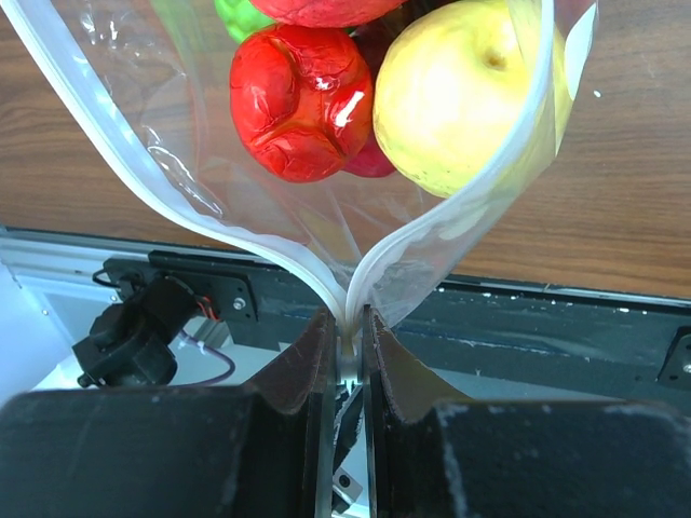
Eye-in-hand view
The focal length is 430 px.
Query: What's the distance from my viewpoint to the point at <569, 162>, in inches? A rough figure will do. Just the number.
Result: 12
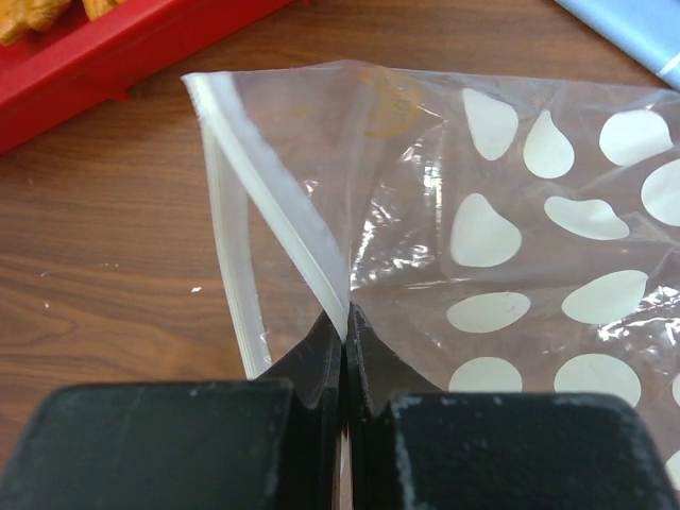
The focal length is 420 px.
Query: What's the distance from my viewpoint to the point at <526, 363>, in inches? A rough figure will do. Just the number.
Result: 10
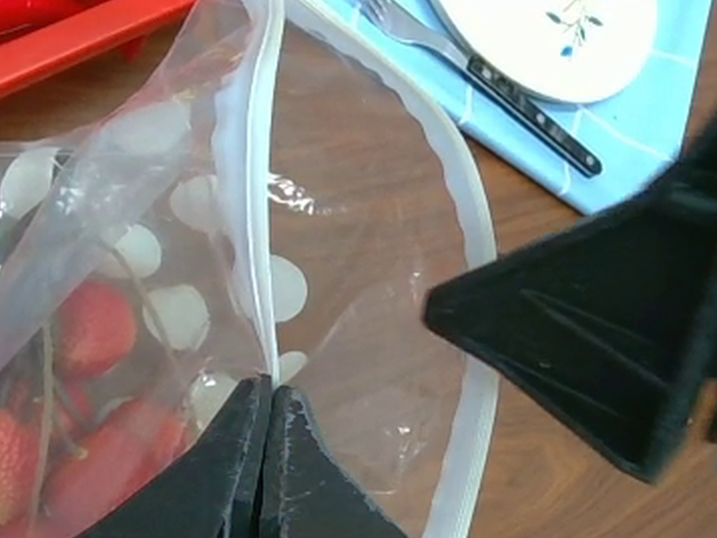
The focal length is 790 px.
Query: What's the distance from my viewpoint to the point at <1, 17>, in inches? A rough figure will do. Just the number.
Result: 12
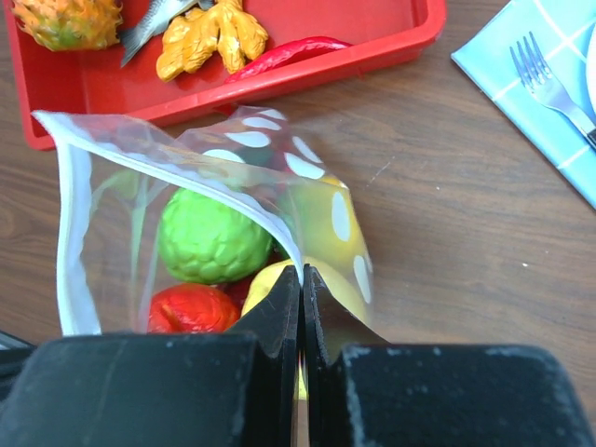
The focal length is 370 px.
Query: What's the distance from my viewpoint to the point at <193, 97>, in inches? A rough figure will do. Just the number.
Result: 13
